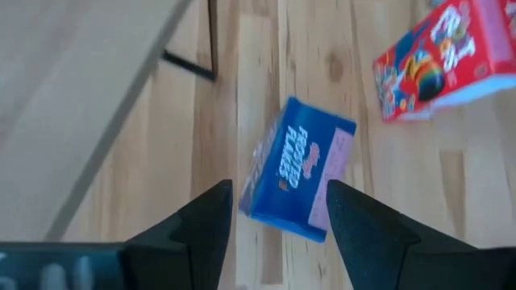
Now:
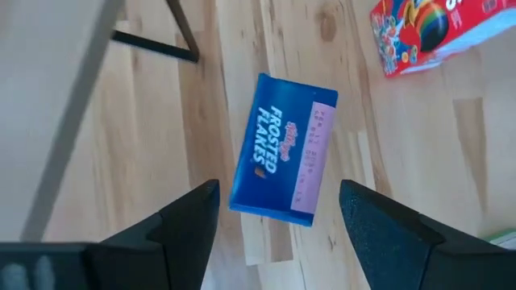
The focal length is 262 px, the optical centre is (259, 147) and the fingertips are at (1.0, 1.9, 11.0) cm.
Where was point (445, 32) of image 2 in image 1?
[441, 88]
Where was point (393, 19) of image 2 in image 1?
[395, 71]
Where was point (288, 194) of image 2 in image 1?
[307, 209]
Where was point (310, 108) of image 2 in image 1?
[333, 133]
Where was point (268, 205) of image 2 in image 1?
[288, 217]
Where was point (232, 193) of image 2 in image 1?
[254, 202]
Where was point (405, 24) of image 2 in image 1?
[406, 76]
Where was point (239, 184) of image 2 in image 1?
[262, 194]
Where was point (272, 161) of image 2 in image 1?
[295, 177]
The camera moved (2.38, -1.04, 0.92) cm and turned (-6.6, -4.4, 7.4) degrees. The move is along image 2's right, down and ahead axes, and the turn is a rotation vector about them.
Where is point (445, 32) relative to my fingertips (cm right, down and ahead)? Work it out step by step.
Same point in image 1: (441, 88)
Lens distortion: small
Without the rotation = (441, 88) rotated by (6.6, 4.4, -7.4) degrees = (469, 24)
Disparity in x = 469 − 445 = 24 px
Pixels from centre = 469 − 259 = 210 px
Depth = (focal length × move right − pixels from centre × move ahead) / disparity = (262 × 2.38 − 210 × 0.92) / 24 = (623.56 − 193.2) / 24 = 430.36 / 24 = 17.9 cm
Right of the camera ≈ 12.8 cm
Down from the camera ≈ -8.0 cm
From the fingertips = (right, down, depth) − fingertips = (12.8, -8.0, 17.9) − (1.0, 1.9, 11.0) = (11.8, -9.9, 6.9) cm
Between the fingers? no
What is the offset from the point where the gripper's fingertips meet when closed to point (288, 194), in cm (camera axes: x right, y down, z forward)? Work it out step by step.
Same point in image 1: (307, 209)
Lens distortion: small
Without the rotation = (307, 209) rotated by (6.6, 4.4, -7.4) degrees = (333, 171)
Disparity in x = 333 − 288 = 45 px
Pixels from centre = 333 − 259 = 74 px
Depth = (focal length × move right − pixels from centre × move ahead) / disparity = (262 × 2.38 − 74 × 0.92) / 45 = (623.56 − 68.08) / 45 = 555.48 / 45 = 12.3 cm
Right of the camera = (x − centre x) × depth / focal length = (288 − 259) × 12.3 / 262 = 1.4 cm
Down from the camera = (y − centre y) × depth / focal length = (194 − 147) × 12.3 / 262 = 2.2 cm
From the fingertips = (right, down, depth) − fingertips = (1.4, 2.2, 12.3) − (1.0, 1.9, 11.0) = (0.4, 0.3, 1.3) cm
Between the fingers? maybe
